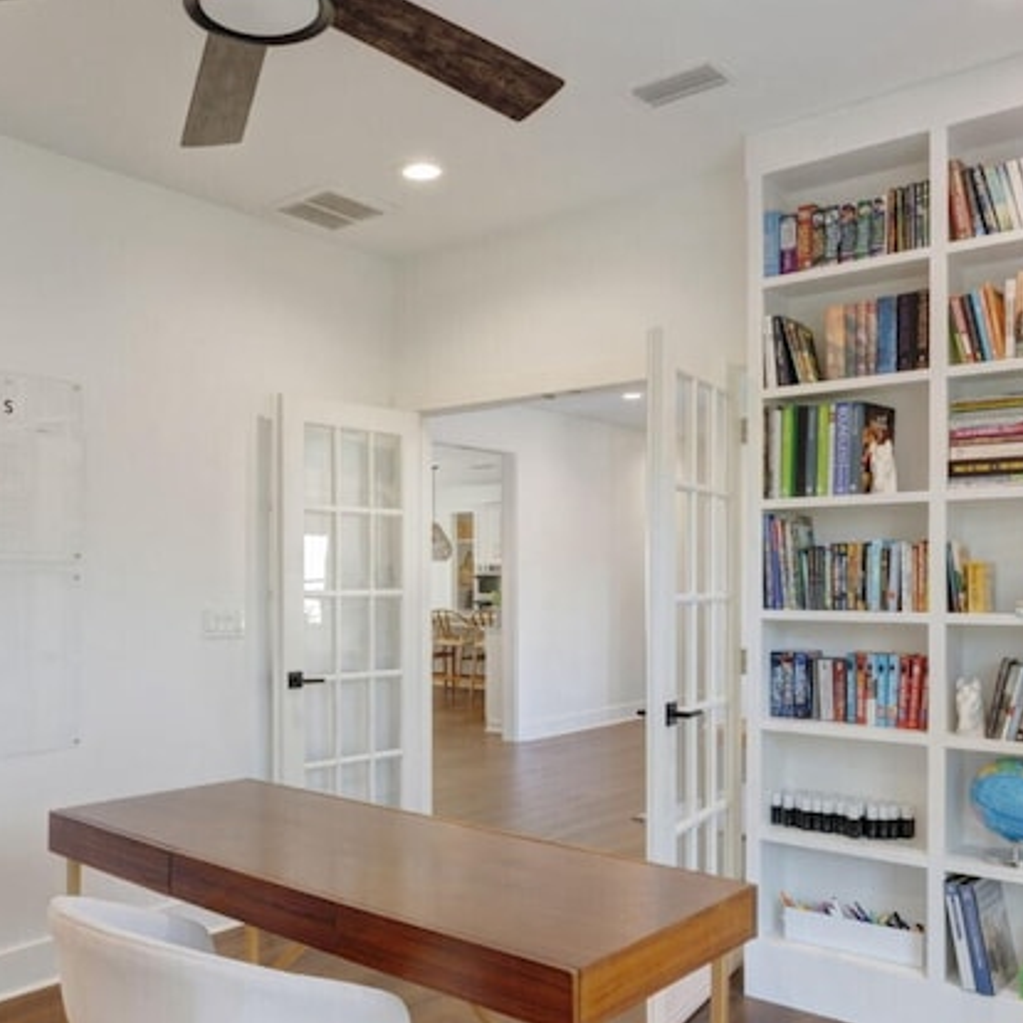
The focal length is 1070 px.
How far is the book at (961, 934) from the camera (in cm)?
297.9
